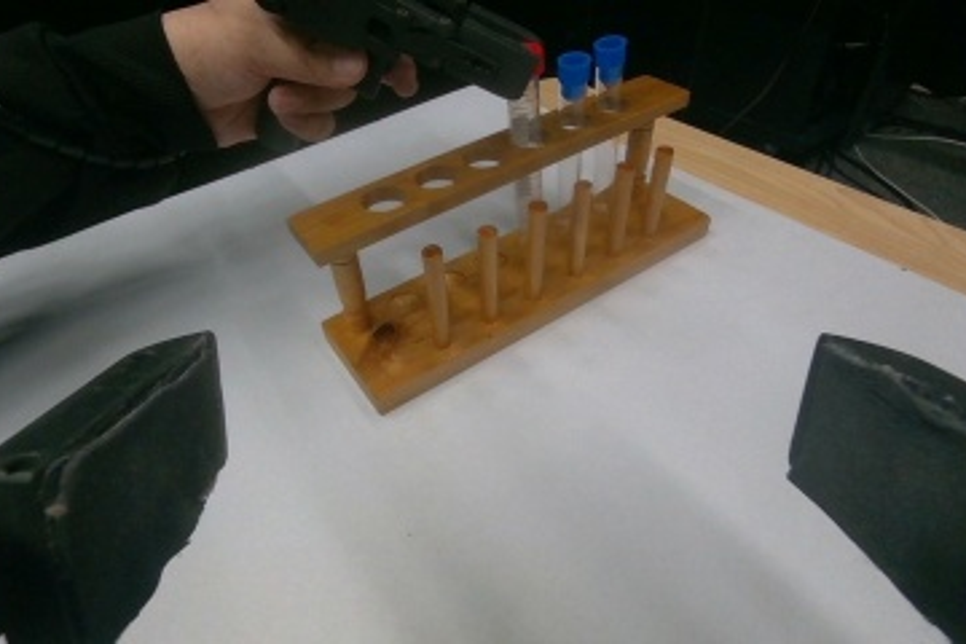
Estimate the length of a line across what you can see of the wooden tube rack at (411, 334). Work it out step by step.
True size ≈ 10.4 cm
Edge pixels: (475, 141), (550, 319)
Size in pixels = √((550 − 475)² + (319 − 141)²) = 193 px
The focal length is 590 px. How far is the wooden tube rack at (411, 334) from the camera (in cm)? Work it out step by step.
Depth = focal length × true size ÷ size in pixels = 590 × 10.4 ÷ 193 = 31.8 cm
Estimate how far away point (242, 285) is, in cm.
38.0
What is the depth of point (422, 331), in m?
0.312
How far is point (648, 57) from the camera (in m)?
1.471
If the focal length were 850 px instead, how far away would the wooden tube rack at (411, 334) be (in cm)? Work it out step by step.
Depth = focal length × true size ÷ size in pixels = 850 × 10.4 ÷ 193 = 45.8 cm
